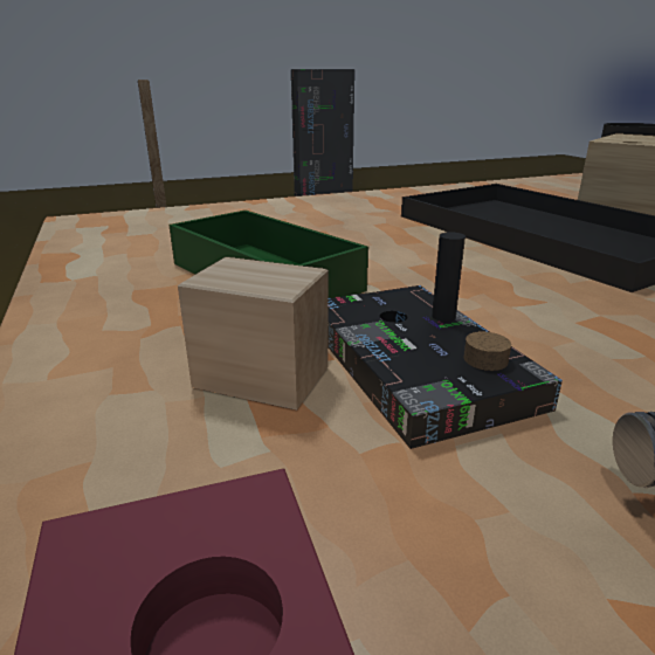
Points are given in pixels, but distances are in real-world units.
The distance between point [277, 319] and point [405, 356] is 6.9 cm.
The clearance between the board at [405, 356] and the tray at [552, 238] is 14.7 cm.
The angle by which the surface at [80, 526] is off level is 0°.
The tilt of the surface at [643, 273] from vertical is 0°.
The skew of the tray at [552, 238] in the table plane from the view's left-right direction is 59°.
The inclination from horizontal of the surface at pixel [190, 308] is 90°.
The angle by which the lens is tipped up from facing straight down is 64°.
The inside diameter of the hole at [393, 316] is 1.6 cm.
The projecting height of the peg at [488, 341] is 1.0 cm.
